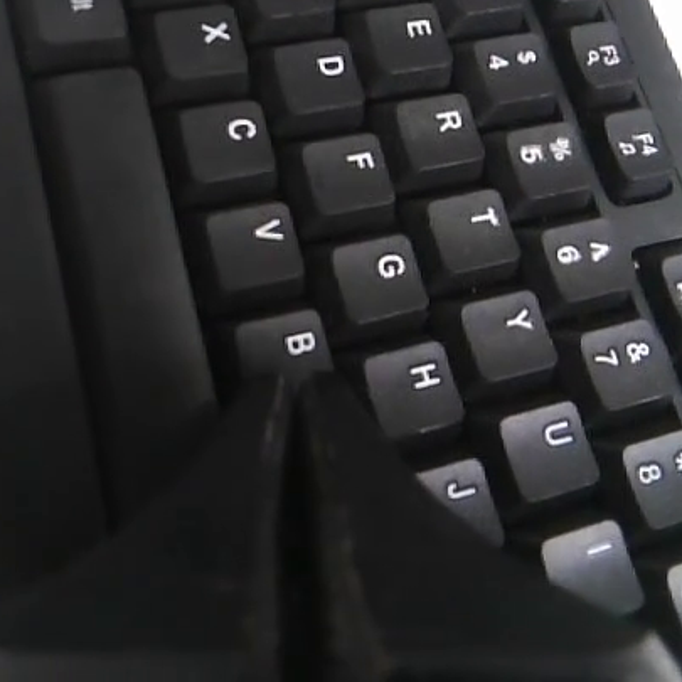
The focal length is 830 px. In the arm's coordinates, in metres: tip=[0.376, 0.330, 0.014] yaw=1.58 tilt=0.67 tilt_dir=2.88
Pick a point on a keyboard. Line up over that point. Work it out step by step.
Keyboard: pixel (245, 127)
Spot straight below the gripper: (286, 477)
Error right in the picture ≈ -0.007 m
Error up in the picture ≈ 0.057 m
Picture right, in the arm's axes = (cos(yaw), sin(yaw)) = (cos(1.58), sin(1.58)) = (-0.009, 1.000)
Picture up, in the arm's axes = (-sin(yaw), cos(yaw)) = (-1.000, -0.009)
Move = error right × picture right + error up × picture up = -0.007 × (-0.009, 1.000) + 0.057 × (-1.000, -0.009) = (-0.057, -0.008) m
Goal = tip + move = (0.376, 0.330) + (-0.057, -0.008) = (0.319, 0.322) m
Distance to move = √((-0.057)² + (-0.008)²) = 0.058 m
Lined up before moving (within 0.02 m)? 0.058 ≥ 0.02, so no
